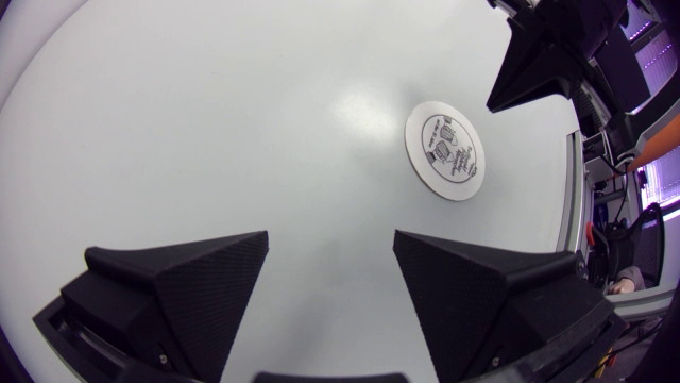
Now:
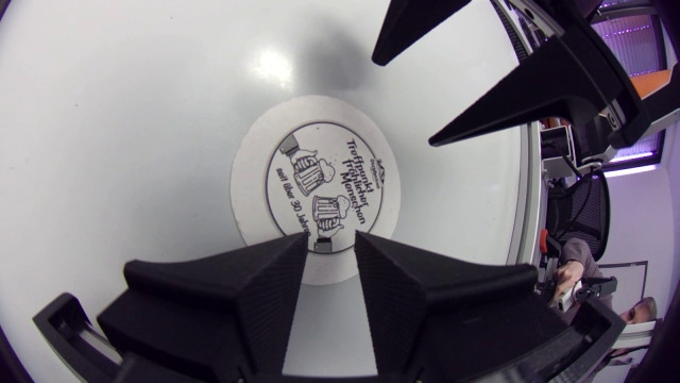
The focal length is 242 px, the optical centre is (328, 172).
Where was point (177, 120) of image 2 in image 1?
[346, 77]
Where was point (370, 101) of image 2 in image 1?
[444, 91]
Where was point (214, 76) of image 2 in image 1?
[363, 63]
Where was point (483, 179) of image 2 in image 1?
[529, 163]
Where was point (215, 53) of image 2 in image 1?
[363, 54]
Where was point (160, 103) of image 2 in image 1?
[337, 68]
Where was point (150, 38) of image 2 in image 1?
[326, 39]
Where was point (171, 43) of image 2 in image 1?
[339, 44]
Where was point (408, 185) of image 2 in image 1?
[469, 142]
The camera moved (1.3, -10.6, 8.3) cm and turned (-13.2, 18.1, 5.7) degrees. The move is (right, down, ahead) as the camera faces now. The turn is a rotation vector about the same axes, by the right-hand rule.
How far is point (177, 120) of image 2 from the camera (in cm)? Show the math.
Match in image 1: (346, 77)
Lens distortion: too large to triangulate
Depth ≈ 9.4 cm
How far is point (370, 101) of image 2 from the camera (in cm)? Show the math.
Match in image 1: (444, 91)
Lens distortion: too large to triangulate
Depth ≈ 15.0 cm
